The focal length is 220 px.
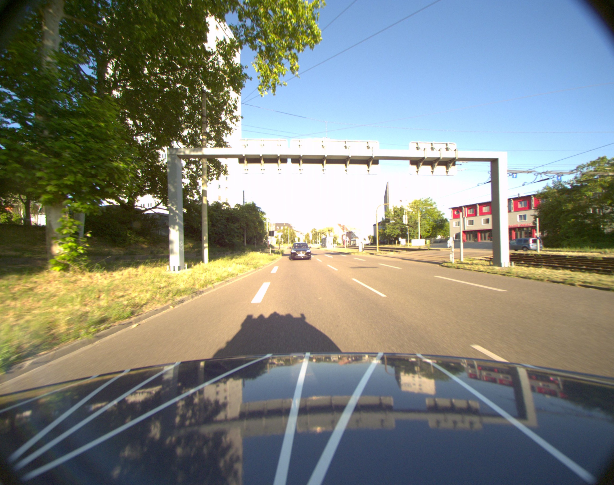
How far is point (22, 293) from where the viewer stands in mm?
5538

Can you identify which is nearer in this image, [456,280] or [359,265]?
[456,280]

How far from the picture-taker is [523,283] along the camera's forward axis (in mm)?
8229

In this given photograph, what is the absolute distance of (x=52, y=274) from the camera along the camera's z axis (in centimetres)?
632

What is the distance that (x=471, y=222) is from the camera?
68953 mm

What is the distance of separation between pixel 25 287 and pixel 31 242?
34.2 ft

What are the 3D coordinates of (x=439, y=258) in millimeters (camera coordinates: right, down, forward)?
(11119, 1101, 18291)

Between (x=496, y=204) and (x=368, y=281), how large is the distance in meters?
8.37

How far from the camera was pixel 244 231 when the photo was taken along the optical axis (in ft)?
115

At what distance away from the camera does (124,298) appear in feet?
19.5

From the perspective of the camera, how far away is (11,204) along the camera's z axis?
13.4 m

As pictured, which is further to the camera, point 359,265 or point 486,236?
point 486,236

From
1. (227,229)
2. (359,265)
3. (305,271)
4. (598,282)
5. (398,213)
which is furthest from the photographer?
(398,213)

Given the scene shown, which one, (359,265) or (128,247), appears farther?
(128,247)

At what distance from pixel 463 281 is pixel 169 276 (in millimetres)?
12114

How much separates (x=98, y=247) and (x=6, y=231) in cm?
391

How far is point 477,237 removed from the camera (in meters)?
67.1

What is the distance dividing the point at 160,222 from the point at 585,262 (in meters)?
36.6

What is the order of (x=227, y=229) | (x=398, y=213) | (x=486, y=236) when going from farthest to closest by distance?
(x=398, y=213) > (x=486, y=236) > (x=227, y=229)

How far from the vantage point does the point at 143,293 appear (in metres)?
6.17

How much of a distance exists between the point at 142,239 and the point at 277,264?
41.8 ft

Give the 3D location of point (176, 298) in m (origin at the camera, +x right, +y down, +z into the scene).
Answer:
(-3.72, 1.51, 6.08)

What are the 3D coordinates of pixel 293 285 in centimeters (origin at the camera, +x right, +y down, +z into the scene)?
(-60, 161, 869)
